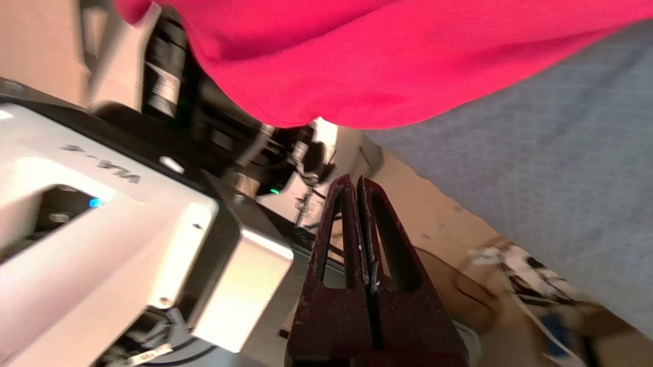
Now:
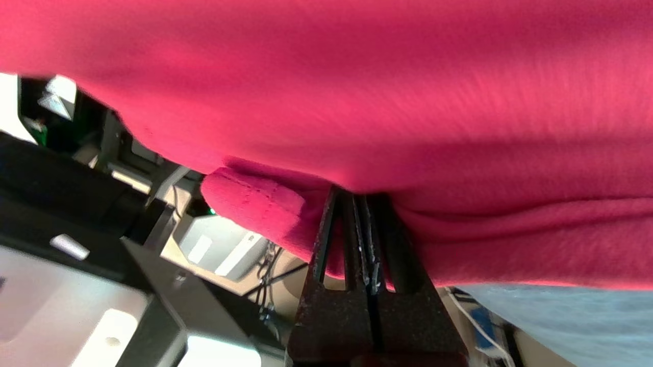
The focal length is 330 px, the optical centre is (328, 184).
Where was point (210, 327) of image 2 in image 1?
[269, 230]
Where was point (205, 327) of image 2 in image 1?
[266, 229]
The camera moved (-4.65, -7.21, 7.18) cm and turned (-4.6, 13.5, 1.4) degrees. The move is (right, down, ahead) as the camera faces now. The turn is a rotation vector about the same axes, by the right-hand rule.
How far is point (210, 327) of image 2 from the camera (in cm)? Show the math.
Same point in image 1: (269, 230)
Lens distortion: small
Without the rotation = (269, 230) rotated by (4.6, -13.5, -1.4) degrees = (185, 208)
Shift in y = 208 − 327 = -119 px
Pixels from centre = 208 − 184 = 24 px
Depth = (focal length × move down − pixels from centre × move ahead) ÷ shift = (330 × (-7.21) − 24 × 7.18) ÷ (-119) = (-2379.3 − 172.32) ÷ (-119) = -2551.62 ÷ (-119) = 21.4 cm
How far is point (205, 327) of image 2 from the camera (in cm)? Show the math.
Same point in image 1: (266, 229)
Lens distortion: small
Without the rotation = (266, 229) rotated by (4.6, -13.5, -1.4) degrees = (182, 207)
Shift in y = 207 − 327 = -120 px
Pixels from centre = 207 − 184 = 23 px
Depth = (focal length × move down − pixels from centre × move ahead) ÷ shift = (330 × (-7.21) − 23 × 7.18) ÷ (-120) = (-2379.3 − 165.14) ÷ (-120) = -2544.44 ÷ (-120) = 21.2 cm
